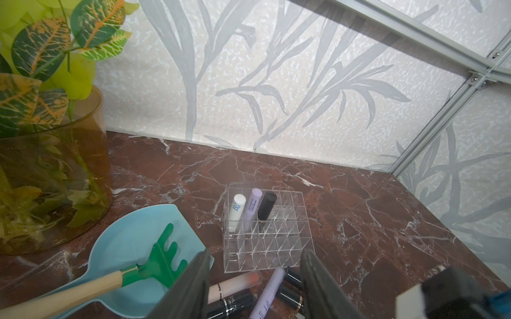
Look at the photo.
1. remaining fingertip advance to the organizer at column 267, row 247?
approx. 14.9 centimeters
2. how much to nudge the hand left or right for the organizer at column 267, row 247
right: 2.2 centimeters
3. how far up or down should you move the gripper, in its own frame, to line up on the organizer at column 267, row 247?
down: 18.1 centimeters
